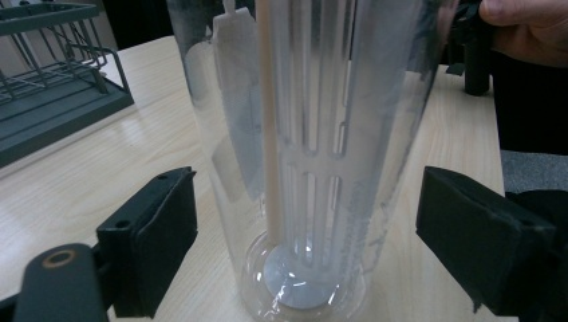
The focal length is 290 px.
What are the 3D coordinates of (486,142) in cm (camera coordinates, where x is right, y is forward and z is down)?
(17.9, 25.2, -1.5)

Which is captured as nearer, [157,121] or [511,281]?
[511,281]

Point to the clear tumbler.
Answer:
(304,161)

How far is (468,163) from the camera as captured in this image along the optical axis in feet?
0.751

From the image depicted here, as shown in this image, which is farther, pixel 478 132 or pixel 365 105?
pixel 478 132

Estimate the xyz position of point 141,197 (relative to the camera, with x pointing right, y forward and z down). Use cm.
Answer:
(-3.7, 7.5, 1.0)

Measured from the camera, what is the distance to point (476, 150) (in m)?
0.243

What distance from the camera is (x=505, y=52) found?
30.0 cm

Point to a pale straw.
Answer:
[267,121]

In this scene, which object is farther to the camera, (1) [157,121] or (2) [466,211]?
(1) [157,121]

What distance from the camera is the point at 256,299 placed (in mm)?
137

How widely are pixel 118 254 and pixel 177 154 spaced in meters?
0.194

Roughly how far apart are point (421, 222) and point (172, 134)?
0.790ft

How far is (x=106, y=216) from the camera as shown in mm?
189

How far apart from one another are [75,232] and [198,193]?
7.7cm

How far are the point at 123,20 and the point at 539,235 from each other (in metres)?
1.606

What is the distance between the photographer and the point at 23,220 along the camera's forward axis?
18.9 cm

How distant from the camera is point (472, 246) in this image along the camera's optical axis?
0.074 m

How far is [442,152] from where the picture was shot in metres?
0.242
